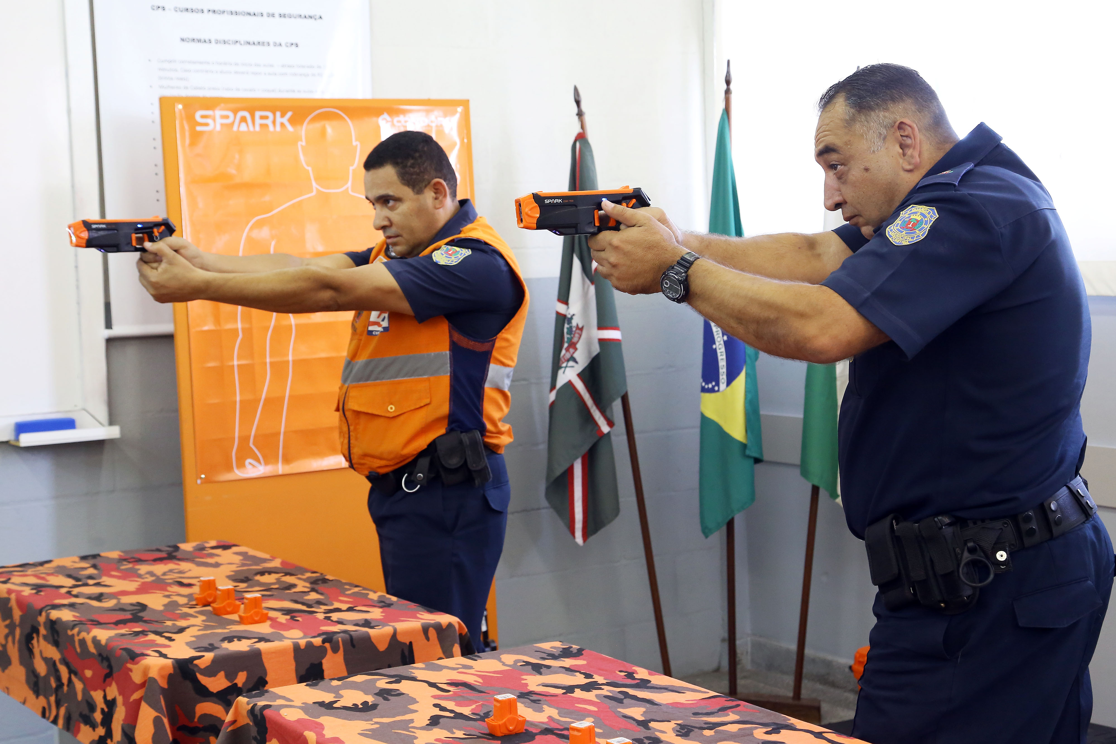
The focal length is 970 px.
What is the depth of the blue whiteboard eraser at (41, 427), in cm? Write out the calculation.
Opposite edges: (14, 431), (74, 420)
Real span ≈ 15.8 cm
Span in the image = √((74 - 14)² + (431 - 420)²) = 61 px
Distance from the camera = focal length × real span / span in the image = 970 × 15.8 / 61 = 251.2 cm
